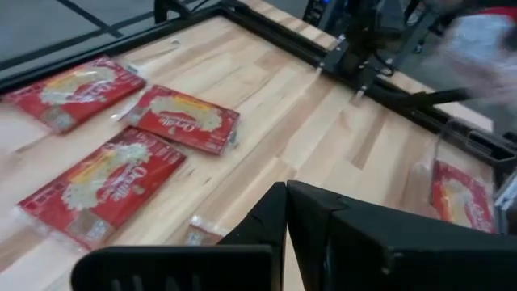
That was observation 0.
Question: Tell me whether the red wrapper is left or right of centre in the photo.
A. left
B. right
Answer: A

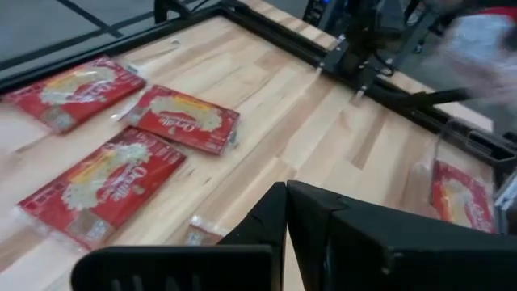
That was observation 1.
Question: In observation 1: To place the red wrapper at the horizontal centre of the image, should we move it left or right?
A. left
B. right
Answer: B

